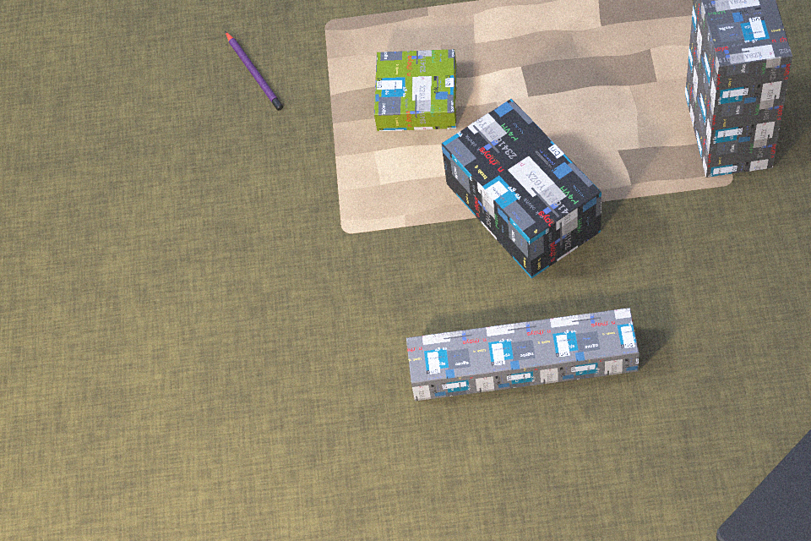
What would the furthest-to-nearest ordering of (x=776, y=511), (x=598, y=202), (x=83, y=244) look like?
(x=83, y=244), (x=598, y=202), (x=776, y=511)

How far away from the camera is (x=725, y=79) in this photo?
1366 millimetres

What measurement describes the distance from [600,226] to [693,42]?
0.601 ft

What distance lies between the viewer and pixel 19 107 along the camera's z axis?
1.609 meters

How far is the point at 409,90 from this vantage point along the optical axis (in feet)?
5.049

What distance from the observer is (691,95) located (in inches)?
59.27

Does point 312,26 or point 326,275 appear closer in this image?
point 326,275

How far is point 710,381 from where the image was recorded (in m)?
1.389

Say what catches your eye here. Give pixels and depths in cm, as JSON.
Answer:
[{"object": "pen", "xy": [254, 72], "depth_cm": 159.4}]

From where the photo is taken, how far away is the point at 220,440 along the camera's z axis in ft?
4.608

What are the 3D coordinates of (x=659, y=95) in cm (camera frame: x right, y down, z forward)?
(24.0, -16.5, 154.3)

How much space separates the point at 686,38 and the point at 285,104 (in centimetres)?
39.2

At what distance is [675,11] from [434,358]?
0.455 metres

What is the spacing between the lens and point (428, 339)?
1394 mm

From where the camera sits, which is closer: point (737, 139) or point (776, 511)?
point (776, 511)

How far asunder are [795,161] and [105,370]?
0.653 meters

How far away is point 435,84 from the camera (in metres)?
1.540

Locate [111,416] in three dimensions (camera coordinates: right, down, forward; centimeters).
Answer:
(-25.7, 12.7, 142.6)
